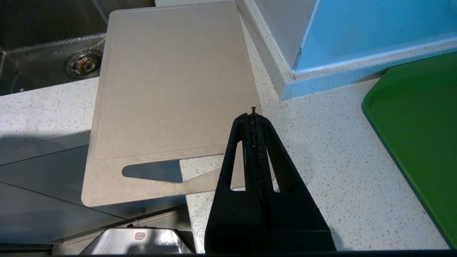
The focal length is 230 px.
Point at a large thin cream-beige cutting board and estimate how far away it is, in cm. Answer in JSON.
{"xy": [176, 86], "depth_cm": 35.8}
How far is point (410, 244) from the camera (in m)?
0.249
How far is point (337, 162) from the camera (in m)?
0.299
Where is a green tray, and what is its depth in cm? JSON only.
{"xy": [410, 101], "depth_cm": 34.1}
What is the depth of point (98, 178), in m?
0.295
